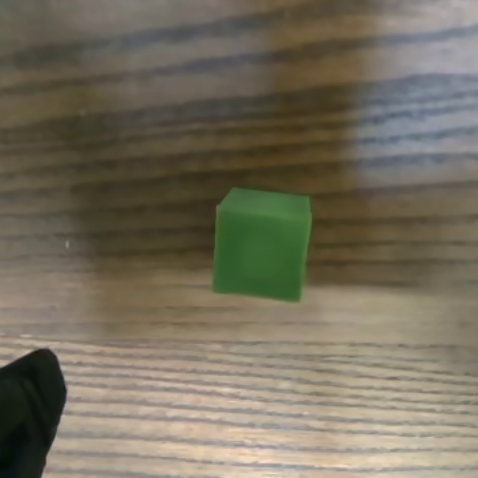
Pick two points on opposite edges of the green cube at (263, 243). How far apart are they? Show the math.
Real size ≈ 2.6 cm
Endpoints: (215, 238), (307, 249)
Apparent size = √((307 - 215)² + (249 - 238)²) = 93 px
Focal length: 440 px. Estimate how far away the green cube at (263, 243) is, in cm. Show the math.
Depth = focal length · real size / apparent size = 440 · 2.6 / 93 = 12.3 cm
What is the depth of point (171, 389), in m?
0.17
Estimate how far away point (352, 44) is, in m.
0.13
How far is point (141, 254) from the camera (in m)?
0.15
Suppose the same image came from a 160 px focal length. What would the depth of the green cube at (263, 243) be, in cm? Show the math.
Depth = focal length · real size / apparent size = 160 · 2.6 / 93 = 4.5 cm
